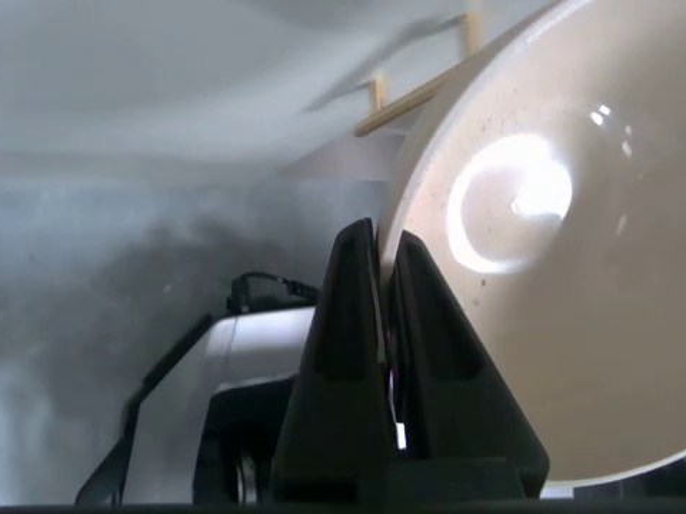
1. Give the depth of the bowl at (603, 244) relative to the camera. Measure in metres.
Approx. 0.162 metres.
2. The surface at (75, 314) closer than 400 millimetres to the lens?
No.
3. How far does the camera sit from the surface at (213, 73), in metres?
Approx. 0.261 metres.
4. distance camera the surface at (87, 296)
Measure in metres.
Approx. 0.726 metres.
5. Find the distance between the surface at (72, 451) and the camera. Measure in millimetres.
Approx. 750 millimetres.
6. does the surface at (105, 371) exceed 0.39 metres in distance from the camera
Yes.
